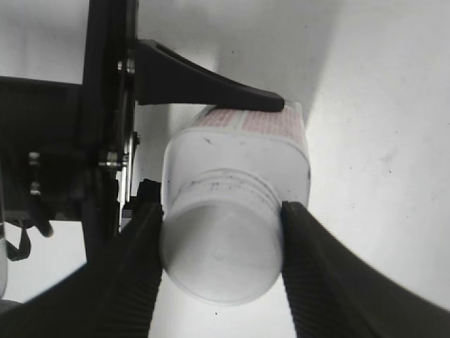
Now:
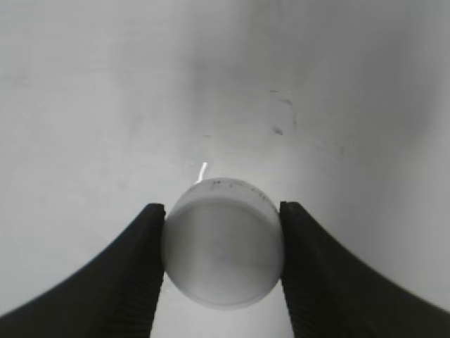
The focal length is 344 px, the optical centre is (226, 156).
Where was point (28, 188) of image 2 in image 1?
[423, 190]
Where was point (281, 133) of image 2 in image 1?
out of view
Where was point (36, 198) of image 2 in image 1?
[426, 200]
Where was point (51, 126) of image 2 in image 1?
out of view
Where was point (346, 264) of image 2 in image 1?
on the gripper
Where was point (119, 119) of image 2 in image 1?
out of view
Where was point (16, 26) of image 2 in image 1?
out of view
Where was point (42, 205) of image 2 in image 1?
[429, 208]
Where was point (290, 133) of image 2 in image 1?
out of view
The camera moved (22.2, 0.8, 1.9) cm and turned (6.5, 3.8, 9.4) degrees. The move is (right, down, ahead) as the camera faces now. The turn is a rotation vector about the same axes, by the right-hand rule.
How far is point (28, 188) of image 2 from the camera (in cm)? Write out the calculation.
Same point in image 1: (423, 190)
Lens distortion: small
Without the rotation = (423, 190) rotated by (-6.5, -3.8, -9.4) degrees = (402, 198)
Shift in x = 402 - 28 = 374 px
Pixels from centre = 402 - 226 = 176 px
Depth = (focal length × move right - pixels from centre × move ahead) / shift = (344 × 22.2 - 176 × 1.9) / 374 = (7636.8 - 334.4) / 374 = 7302.4 / 374 = 19.5 cm
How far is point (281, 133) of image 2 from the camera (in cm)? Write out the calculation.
Same point in image 1: out of view, so can't triangulate
Depth ≈ 16.8 cm
